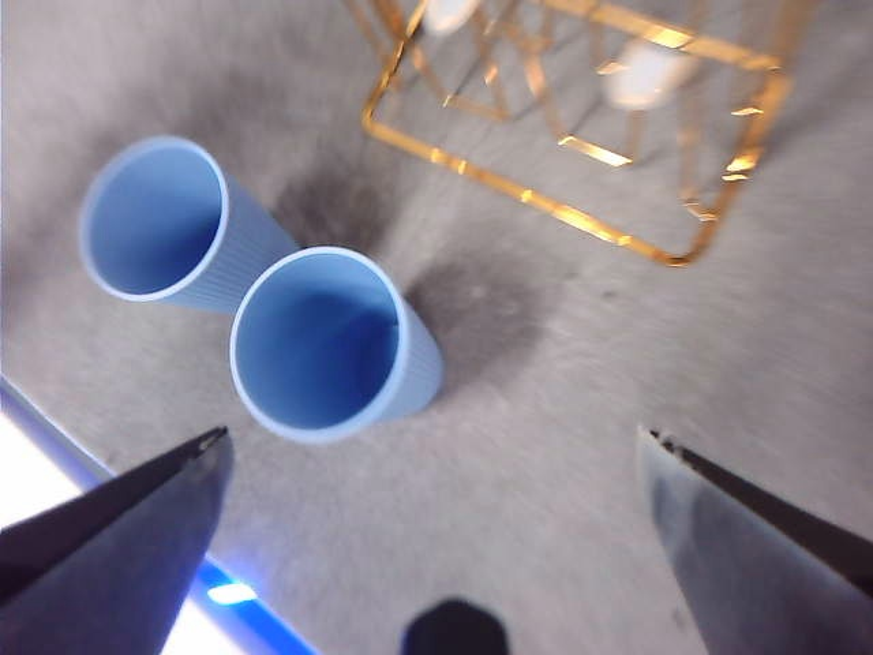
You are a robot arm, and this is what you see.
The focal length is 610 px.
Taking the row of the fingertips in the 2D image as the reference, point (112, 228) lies above it.
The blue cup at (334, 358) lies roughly 9.2 in from the fingertips.
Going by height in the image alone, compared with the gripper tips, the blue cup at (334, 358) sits higher.
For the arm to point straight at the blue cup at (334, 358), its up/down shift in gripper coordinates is 2.8 in down.
